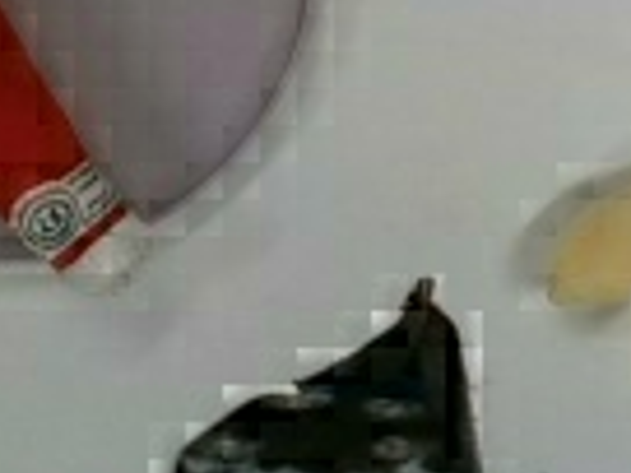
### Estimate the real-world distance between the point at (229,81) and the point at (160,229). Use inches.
2.5 in

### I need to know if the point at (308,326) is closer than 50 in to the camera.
yes

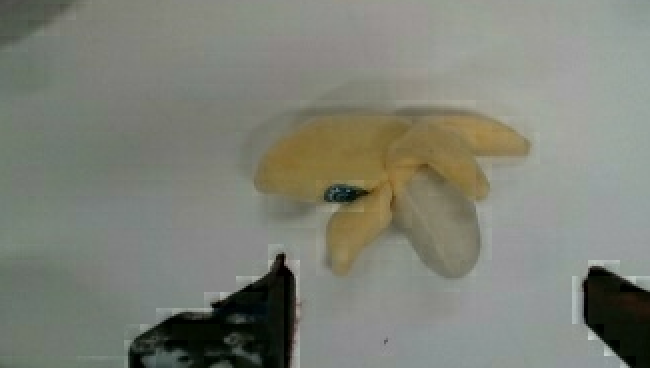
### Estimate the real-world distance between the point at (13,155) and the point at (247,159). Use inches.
4.5 in

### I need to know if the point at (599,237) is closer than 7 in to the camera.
no

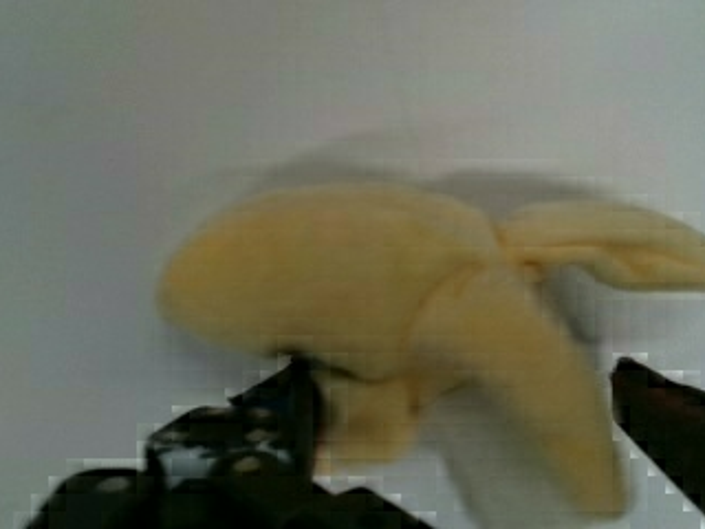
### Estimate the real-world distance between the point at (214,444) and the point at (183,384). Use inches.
2.0 in

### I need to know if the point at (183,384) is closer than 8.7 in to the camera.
yes

